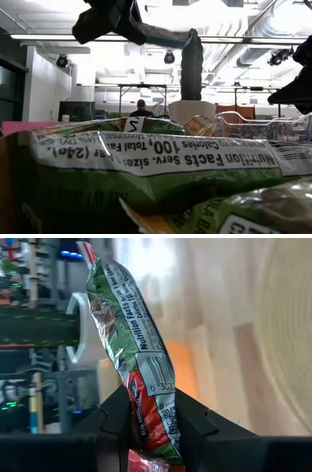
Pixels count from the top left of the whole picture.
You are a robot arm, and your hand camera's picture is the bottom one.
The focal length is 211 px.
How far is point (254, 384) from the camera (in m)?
0.25
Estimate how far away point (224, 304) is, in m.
0.29
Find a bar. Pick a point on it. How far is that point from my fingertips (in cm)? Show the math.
Where the fingertips would meet: at (150, 394), depth: about 11.0 cm
Bar: at (119, 315), depth: about 10.2 cm
Forward = object depth - fingertip depth = 10.2 - 11.0 = -0.8 cm
Right of the fingertips: about -1.6 cm
Down from the fingertips: about -3.9 cm
Distance = sqrt(forward^2 + right^2 + down^2) = sqrt((-0.8)^2 + (-1.6)^2 + (-3.9)^2) = 4.3 cm
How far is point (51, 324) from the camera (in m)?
0.38
